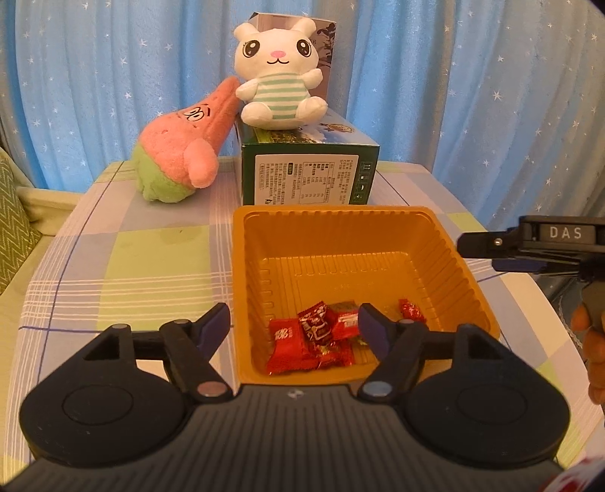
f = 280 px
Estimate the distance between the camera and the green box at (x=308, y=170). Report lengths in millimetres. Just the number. 392
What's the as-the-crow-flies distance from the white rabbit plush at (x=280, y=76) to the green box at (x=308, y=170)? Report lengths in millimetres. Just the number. 141
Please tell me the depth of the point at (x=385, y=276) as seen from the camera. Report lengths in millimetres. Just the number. 364
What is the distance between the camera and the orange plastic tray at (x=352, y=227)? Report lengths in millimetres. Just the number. 360
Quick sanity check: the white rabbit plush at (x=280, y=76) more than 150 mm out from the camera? yes
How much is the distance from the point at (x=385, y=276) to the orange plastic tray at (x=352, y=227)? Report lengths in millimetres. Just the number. 80
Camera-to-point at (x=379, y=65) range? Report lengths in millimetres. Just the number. 609
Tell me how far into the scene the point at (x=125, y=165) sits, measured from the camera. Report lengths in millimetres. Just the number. 537
